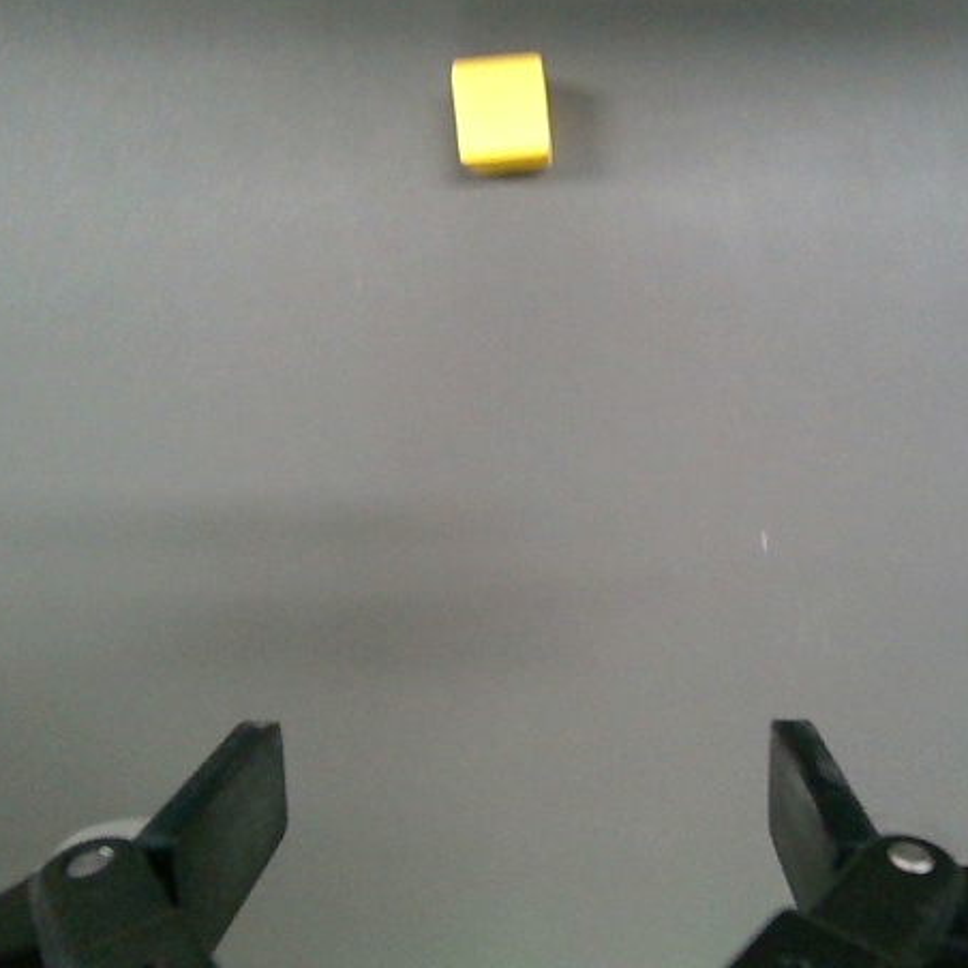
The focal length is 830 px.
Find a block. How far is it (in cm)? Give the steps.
Location: (500, 88)
Edges: (496, 57), (507, 172)
Size in the image = √((507 - 496)² + (172 - 57)²) = 116 px
Real size ≈ 6.1 cm
Depth = focal length · real size / size in the image = 830 · 6.1 / 116 = 43.6 cm
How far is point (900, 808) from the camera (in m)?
0.589
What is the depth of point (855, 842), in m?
0.112
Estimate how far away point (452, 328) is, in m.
0.529
